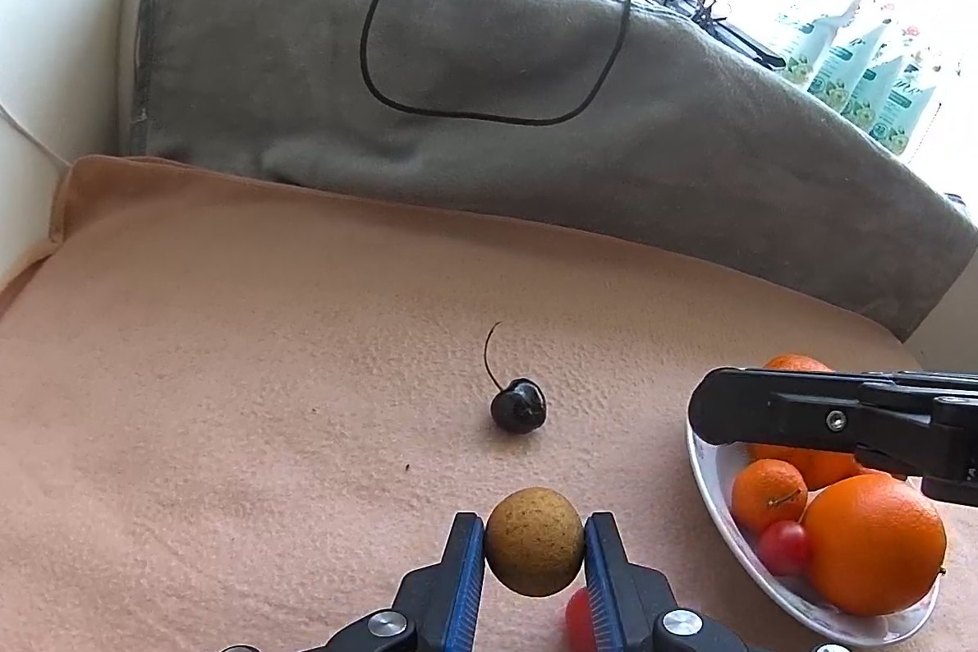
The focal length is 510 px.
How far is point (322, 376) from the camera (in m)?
0.22
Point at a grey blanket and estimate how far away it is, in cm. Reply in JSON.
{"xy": [697, 153], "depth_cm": 32.0}
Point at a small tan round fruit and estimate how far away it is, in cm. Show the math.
Location: (533, 532)
Edge pixels: (534, 488), (534, 596)
Span in pixels = 596 − 488 = 108 px
True span ≈ 2.6 cm
Distance from the camera = focal length × true span ÷ span in pixels = 510 × 2.6 ÷ 108 = 12.3 cm
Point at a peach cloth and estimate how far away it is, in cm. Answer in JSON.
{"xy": [222, 417], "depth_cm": 18.7}
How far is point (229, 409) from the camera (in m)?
0.19
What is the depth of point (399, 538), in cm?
18.0
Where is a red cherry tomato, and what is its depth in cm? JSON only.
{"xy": [783, 547], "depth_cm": 19.3}
